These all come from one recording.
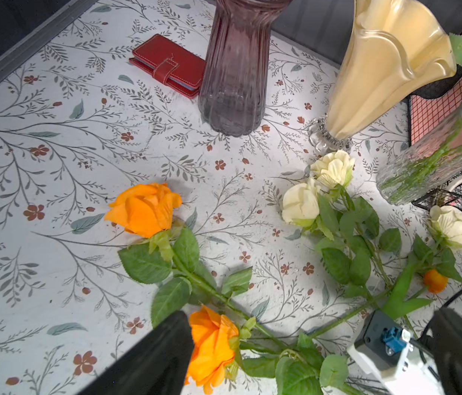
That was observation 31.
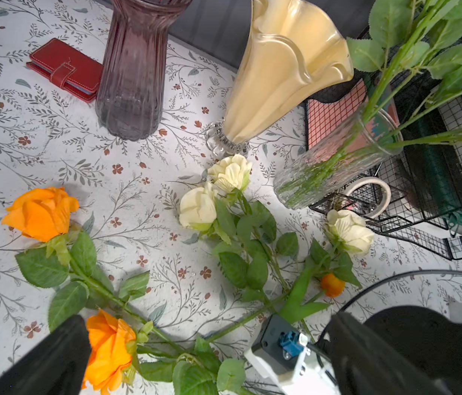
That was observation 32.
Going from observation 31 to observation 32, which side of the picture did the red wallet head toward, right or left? Left.
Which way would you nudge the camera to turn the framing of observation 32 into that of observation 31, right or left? Left.
